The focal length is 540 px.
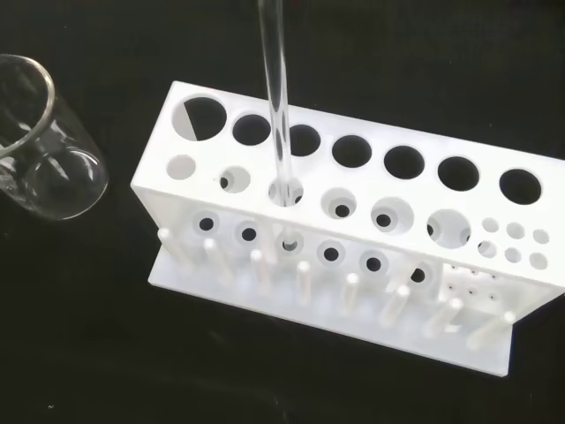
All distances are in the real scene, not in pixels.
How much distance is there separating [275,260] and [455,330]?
11.8 centimetres

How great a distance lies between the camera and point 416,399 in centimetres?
32.3

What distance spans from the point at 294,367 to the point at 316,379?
0.015 metres

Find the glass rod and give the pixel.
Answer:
(274, 98)

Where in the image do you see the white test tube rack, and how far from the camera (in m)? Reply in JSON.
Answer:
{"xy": [352, 230], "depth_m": 0.272}

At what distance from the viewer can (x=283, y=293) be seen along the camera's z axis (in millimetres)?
345

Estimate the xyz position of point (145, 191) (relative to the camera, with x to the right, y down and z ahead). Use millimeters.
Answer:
(-75, -12, 289)

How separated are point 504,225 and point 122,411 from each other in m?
0.241

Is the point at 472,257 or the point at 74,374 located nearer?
the point at 472,257

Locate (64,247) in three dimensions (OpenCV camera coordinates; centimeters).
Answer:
(-14.9, 2.4, 36.6)

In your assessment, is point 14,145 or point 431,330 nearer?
point 14,145

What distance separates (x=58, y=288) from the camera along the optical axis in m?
0.355

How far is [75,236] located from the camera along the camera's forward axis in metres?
0.370

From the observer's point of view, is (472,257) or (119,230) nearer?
(472,257)

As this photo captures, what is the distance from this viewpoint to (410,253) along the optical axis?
0.270m

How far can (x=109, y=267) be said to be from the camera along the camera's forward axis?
0.360 meters

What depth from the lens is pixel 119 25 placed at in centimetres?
44.3

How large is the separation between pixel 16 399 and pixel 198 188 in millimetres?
176

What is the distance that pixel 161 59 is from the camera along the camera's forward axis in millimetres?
428
